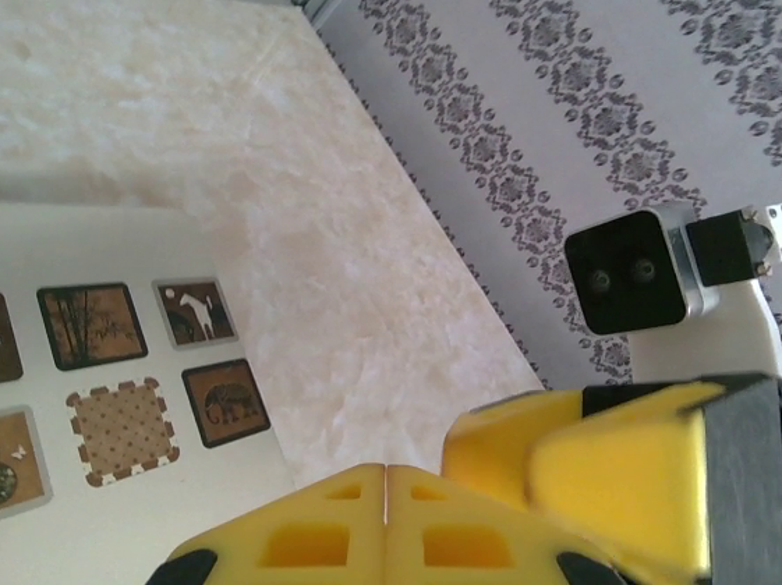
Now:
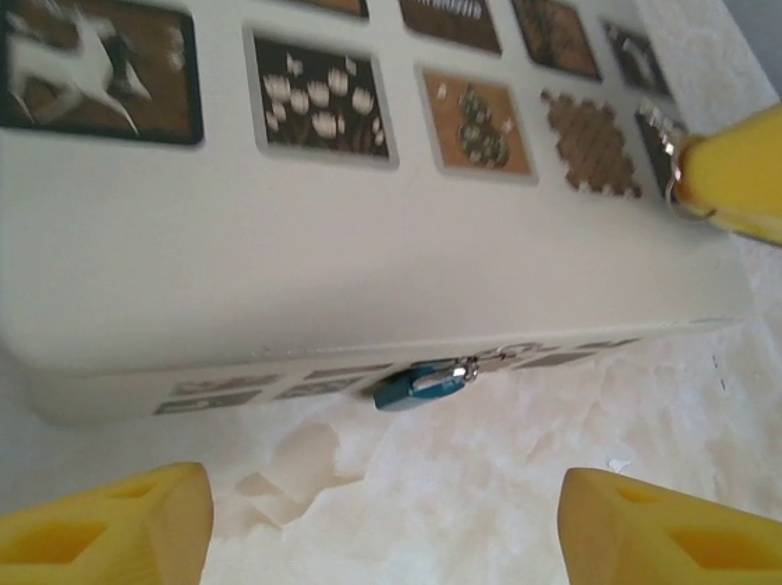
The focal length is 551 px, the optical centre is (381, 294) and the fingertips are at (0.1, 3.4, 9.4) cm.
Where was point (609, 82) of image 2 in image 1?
[156, 352]
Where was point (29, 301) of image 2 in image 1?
out of view
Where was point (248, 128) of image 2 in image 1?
out of view
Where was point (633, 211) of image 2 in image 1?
[167, 476]
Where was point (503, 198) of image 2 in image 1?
[5, 534]
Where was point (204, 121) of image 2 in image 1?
out of view
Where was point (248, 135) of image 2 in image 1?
out of view
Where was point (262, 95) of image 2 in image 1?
out of view
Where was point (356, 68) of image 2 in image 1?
out of view
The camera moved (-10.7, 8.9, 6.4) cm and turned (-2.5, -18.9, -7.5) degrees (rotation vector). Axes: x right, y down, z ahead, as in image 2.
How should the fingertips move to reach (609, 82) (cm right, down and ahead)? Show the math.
In image 1: (156, 352)
Lens distortion: small
With the camera's turn undone = (156, 352) rotated by (2.5, 18.9, 7.5) degrees = (345, 308)
Parallax in x = 345 - 609 = -264 px
Pixels from centre = 345 - 381 = -36 px
Depth = (focal length * move right - pixels from centre * move ahead) / parallax = (551 * (-10.7) - (-36) * 6.4) / (-264) = (-5895.7 - (-230.4)) / (-264) = -5665.3 / (-264) = 21.5 cm
Right of the camera ~ 9.0 cm
Down from the camera ~ -8.4 cm
Offset = (right, down, depth) - fingertips = (9.0, -8.4, 21.5) - (0.1, 3.4, 9.4) = (8.9, -11.8, 12.1) cm
Would the fingertips close on that exact spot? no
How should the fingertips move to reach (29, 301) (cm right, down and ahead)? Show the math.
In image 1: out of view, so can't triangulate
Depth by eye ~ 9.4 cm
Right of the camera = (x - centre x) * depth / focal length = (29 - 381) * 9.4 / 551 = -6.0 cm
Down from the camera = (y - centre y) * depth / focal length = (301 - 294) * 9.4 / 551 = 0.1 cm
Offset = (right, down, depth) - fingertips = (-6.0, 0.1, 9.4) - (0.1, 3.4, 9.4) = (-6.1, -3.3, 0.0) cm
Would the fingertips close on that exact spot? no
